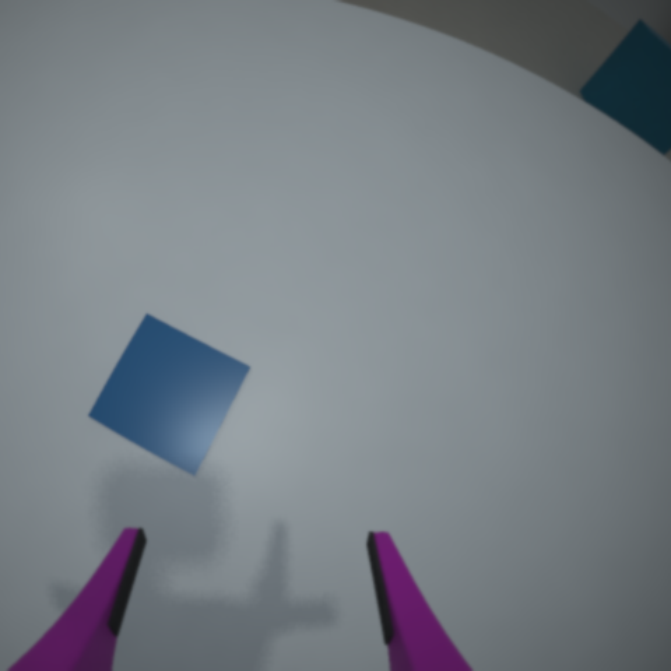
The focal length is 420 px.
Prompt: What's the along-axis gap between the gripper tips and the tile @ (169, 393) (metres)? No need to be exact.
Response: 0.11 metres

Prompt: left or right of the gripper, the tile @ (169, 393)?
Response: left

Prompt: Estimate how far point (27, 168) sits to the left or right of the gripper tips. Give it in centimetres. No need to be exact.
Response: left 17 centimetres

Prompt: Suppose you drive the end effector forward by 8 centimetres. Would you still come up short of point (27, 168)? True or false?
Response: true

